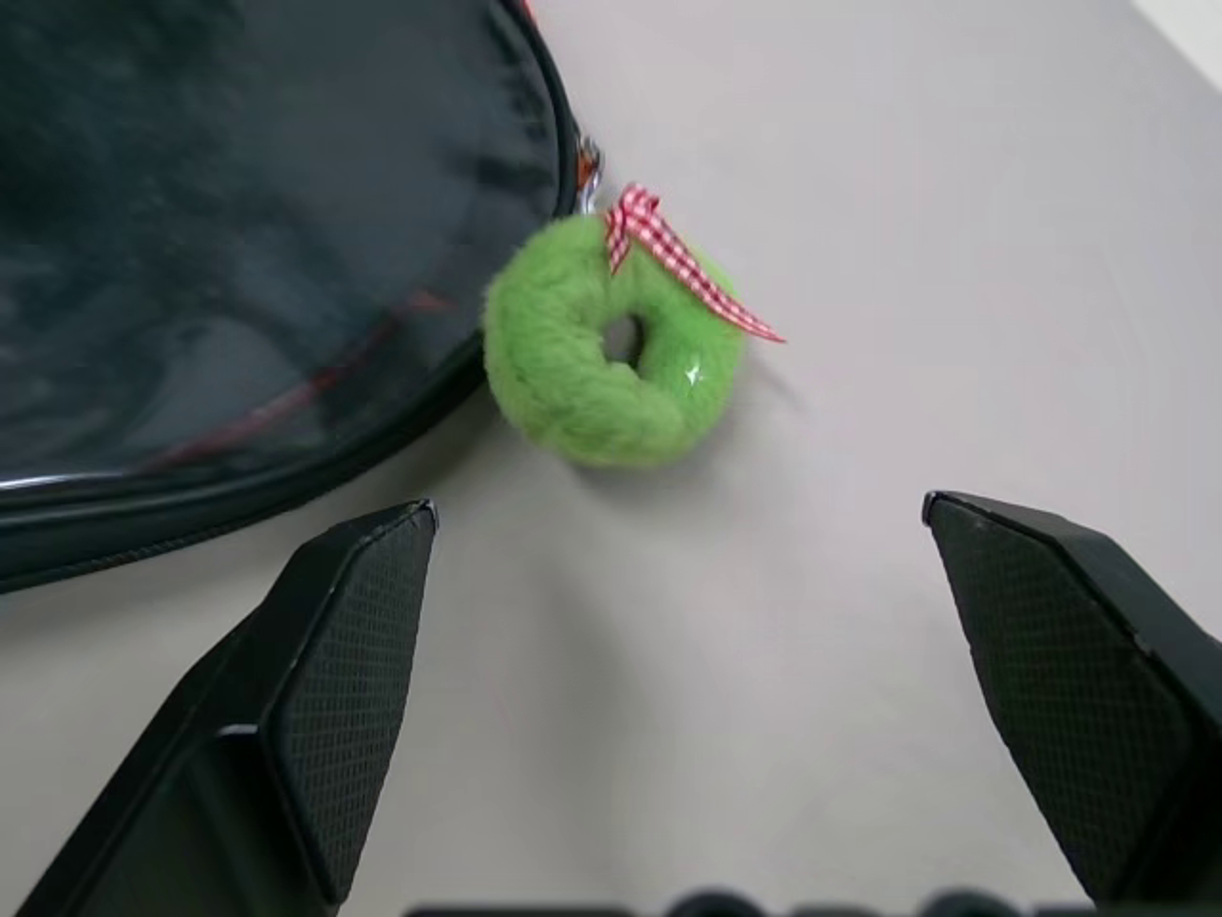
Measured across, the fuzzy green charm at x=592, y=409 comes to 0.06 meters.
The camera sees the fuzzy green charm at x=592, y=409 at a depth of 0.15 meters.
